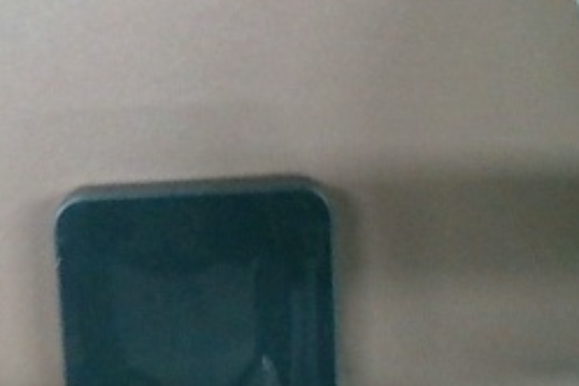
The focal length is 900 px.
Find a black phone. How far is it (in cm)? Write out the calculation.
Pixel: (201, 333)
Edges: (61, 343), (335, 329)
Size in pixels = √((335 - 61)² + (343 - 329)²) = 274 px
Real size ≈ 7.3 cm
Depth = focal length · real size / size in pixels = 900 · 7.3 / 274 = 24.0 cm
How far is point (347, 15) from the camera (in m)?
0.238
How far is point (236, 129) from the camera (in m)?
0.242
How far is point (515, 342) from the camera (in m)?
0.250
